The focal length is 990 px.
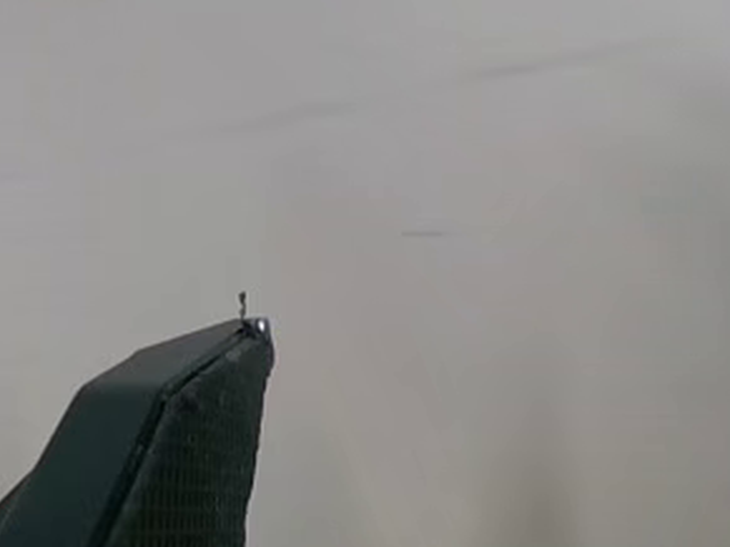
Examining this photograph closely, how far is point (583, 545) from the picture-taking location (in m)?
0.19

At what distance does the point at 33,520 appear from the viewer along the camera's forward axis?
67mm

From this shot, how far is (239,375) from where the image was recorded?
0.306ft

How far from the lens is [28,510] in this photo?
0.07m

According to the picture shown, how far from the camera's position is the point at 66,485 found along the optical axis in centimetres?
6.9

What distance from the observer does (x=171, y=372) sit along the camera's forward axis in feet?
0.27

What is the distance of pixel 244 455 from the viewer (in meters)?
0.09

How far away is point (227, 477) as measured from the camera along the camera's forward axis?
0.286 feet
